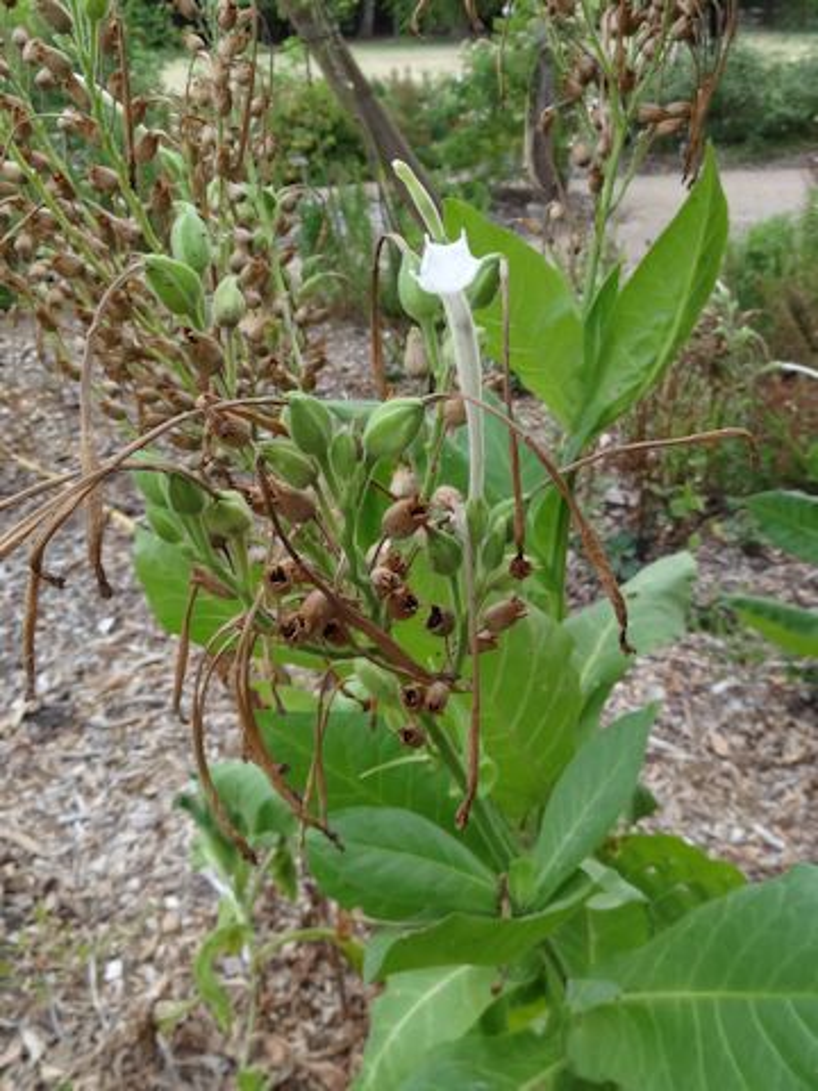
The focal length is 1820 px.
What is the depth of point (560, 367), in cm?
93.8
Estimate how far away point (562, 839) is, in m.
0.882
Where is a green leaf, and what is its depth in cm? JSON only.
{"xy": [660, 303], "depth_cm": 89.0}
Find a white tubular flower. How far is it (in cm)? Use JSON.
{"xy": [464, 337], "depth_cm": 63.5}
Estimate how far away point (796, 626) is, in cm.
121.9
